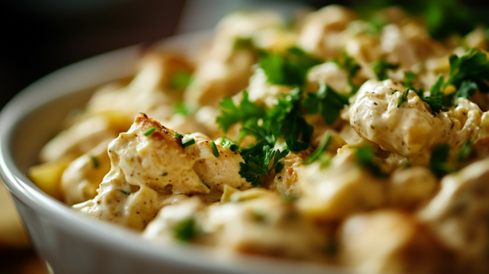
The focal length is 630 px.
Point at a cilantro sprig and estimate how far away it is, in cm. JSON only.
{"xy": [287, 66], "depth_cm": 24.2}
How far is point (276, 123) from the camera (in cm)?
21.9
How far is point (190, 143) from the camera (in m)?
0.202
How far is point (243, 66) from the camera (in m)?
0.288
